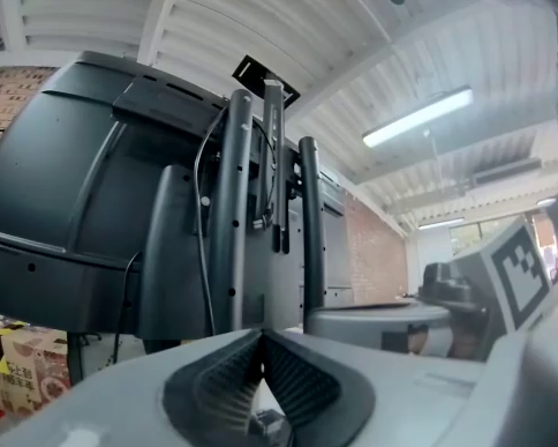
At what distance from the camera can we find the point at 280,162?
0.413 m

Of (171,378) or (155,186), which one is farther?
(155,186)

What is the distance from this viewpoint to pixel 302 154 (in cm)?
45.8

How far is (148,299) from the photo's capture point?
194mm

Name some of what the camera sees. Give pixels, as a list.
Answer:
- printed cardboard box [14, 359]

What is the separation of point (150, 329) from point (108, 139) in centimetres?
35.5

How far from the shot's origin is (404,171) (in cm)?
264.6

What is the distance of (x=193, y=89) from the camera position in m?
0.298

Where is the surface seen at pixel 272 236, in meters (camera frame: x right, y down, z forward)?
(-0.014, 0.028, 0.384)

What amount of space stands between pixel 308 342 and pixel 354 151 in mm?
2791

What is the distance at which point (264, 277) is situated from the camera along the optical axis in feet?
1.107

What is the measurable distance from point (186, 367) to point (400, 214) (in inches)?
173.13

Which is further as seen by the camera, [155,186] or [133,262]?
[155,186]

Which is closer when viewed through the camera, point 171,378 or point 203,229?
point 171,378

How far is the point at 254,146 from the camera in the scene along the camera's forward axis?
374 mm

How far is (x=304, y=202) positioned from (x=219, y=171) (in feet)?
0.717

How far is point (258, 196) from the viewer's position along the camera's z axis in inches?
13.50

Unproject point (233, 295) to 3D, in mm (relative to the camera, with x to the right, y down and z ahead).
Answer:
(-54, 87, 195)
